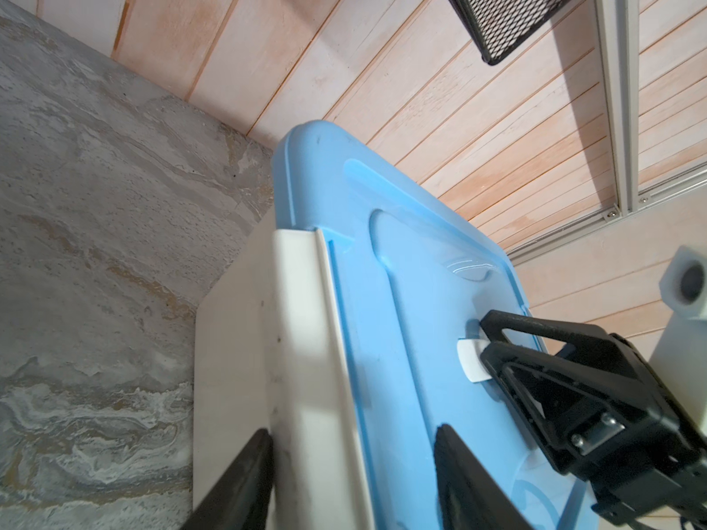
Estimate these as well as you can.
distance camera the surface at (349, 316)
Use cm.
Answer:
about 10.8 cm
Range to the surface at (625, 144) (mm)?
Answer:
about 483 mm
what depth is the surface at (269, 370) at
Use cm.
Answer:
about 9.6 cm
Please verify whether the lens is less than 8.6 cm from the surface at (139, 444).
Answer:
no
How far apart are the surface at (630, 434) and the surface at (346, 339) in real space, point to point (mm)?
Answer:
about 167 mm
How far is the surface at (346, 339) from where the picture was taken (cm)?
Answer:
about 10.4 cm
